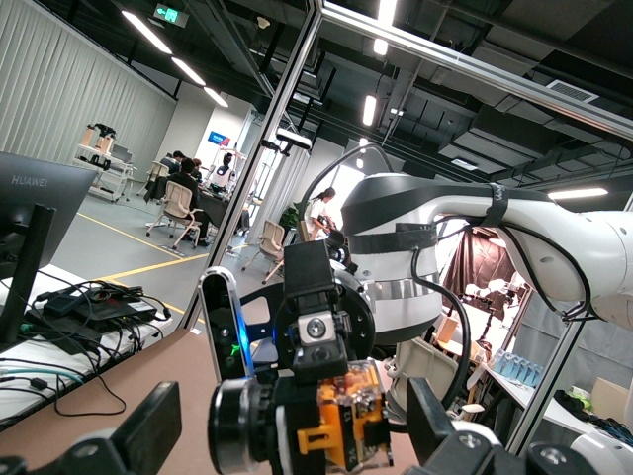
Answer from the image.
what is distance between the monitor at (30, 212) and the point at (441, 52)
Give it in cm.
115.9
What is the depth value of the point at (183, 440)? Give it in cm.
79.2
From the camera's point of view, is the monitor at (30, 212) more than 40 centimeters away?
yep
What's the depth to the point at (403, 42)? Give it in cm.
113.8
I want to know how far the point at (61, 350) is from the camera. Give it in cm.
88.6
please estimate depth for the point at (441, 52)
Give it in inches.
44.4
